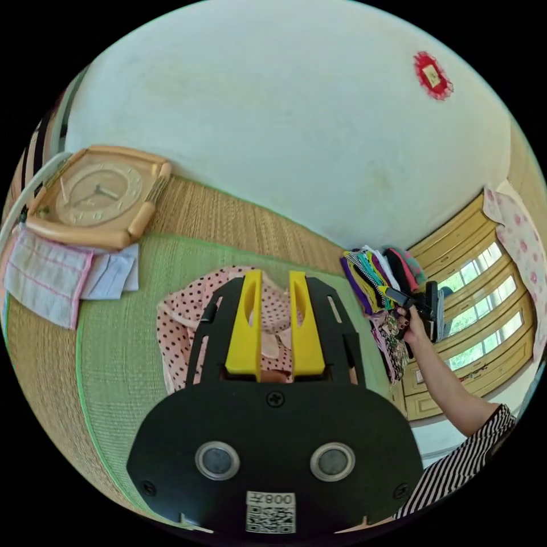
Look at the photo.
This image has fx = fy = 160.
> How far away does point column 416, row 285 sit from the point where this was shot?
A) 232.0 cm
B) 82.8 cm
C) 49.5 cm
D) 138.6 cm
D
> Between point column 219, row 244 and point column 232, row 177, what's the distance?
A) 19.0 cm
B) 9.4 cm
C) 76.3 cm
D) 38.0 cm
D
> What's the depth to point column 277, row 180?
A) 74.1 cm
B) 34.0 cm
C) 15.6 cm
A
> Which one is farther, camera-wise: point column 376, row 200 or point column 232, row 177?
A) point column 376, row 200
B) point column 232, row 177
A
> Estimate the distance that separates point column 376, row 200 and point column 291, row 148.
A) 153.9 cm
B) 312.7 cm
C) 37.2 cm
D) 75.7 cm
D
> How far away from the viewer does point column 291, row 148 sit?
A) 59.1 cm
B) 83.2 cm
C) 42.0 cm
A
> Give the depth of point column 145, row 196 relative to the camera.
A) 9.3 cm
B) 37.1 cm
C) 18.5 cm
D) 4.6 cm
B
